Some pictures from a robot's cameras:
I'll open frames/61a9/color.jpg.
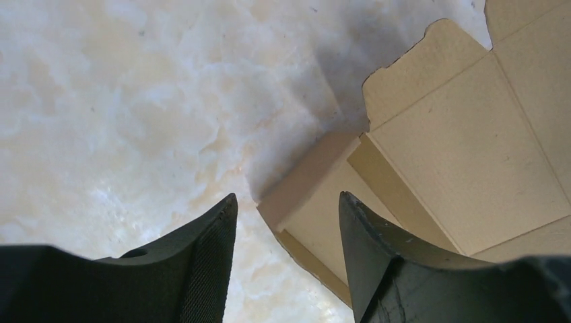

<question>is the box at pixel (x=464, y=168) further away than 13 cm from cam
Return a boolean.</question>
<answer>true</answer>
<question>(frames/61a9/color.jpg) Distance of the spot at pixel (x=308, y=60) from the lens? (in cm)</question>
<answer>The spot at pixel (x=308, y=60) sits about 23.9 cm away.</answer>
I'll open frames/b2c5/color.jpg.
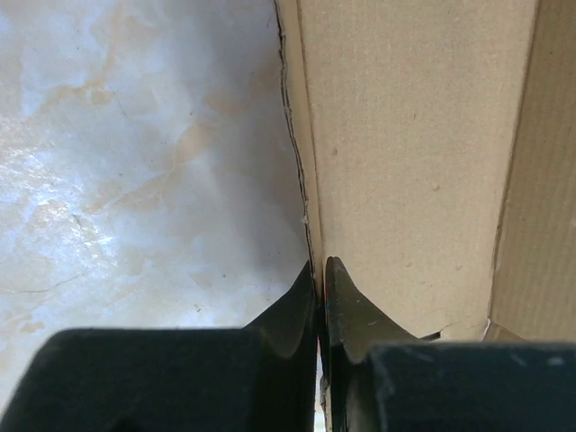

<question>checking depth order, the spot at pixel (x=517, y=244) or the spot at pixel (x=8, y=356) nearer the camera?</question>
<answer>The spot at pixel (x=8, y=356) is nearer the lens.</answer>
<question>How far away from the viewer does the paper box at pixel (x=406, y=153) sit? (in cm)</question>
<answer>I'd say 14.7 cm.</answer>
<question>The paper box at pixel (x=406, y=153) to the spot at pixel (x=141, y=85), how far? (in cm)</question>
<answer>I'd say 9.4 cm.</answer>
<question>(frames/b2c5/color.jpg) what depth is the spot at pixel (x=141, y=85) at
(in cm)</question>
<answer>Its depth is about 11.6 cm.</answer>
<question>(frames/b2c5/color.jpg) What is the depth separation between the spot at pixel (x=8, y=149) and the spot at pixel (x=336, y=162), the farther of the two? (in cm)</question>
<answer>2.4 cm more distance.</answer>
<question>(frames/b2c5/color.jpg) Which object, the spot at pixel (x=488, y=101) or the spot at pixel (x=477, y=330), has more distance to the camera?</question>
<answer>I think the spot at pixel (x=477, y=330).</answer>
